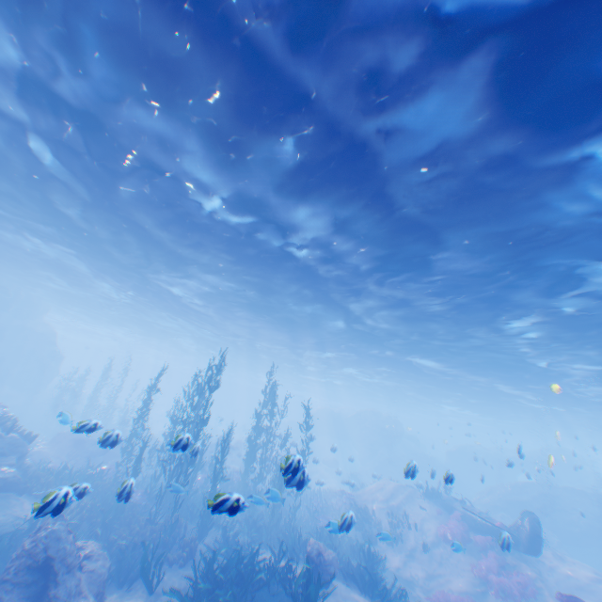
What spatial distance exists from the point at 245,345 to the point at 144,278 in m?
16.0

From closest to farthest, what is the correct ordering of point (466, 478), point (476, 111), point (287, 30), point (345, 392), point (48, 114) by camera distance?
point (287, 30) < point (476, 111) < point (48, 114) < point (466, 478) < point (345, 392)

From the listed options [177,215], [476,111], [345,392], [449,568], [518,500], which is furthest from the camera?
[345,392]

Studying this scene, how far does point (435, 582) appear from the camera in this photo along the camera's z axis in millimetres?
14391

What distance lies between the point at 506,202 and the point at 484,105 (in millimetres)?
3181

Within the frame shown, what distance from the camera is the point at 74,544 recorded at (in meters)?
8.30

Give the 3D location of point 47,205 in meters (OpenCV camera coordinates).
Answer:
(-11.97, -4.51, 14.22)

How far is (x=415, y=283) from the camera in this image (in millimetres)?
13648

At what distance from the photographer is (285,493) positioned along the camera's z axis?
24.6 metres

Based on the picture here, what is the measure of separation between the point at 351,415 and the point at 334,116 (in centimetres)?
4380

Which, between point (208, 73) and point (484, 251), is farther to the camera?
point (484, 251)

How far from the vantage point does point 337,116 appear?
7.20m

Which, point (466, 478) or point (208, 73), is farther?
point (466, 478)

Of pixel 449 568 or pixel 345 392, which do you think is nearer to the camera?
pixel 449 568

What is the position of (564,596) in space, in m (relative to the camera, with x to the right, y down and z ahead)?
(8.12, 9.10, 9.26)

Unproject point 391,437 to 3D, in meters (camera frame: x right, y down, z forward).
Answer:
(12.38, 18.67, 41.06)

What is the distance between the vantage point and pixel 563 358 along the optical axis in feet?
59.4

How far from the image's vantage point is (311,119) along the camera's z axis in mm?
7422

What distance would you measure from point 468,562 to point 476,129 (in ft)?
63.8

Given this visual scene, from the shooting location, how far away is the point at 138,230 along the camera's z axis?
1462cm

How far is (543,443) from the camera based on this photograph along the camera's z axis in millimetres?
62688

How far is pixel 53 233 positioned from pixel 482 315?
77.8ft

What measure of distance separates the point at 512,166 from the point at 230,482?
69.0 feet
